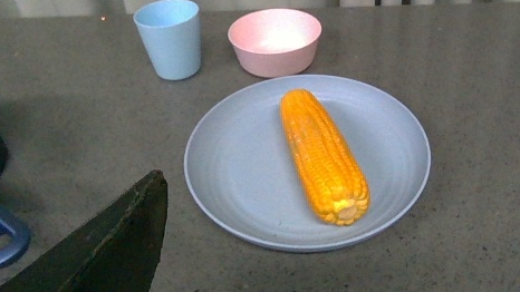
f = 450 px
Prompt: How far from the tips of my gripper is the plate at (234, 176)? [cm]
Response: 32.6

Prompt: how far left or right do the fingers have to go to be in line with the corn at (321, 155)
[cm] Use signs: + is right.
Response: -0.1

Prompt: How far must I push the gripper forward so the fingertips line up with the corn at (321, 155)? [cm]
Response: 21.3

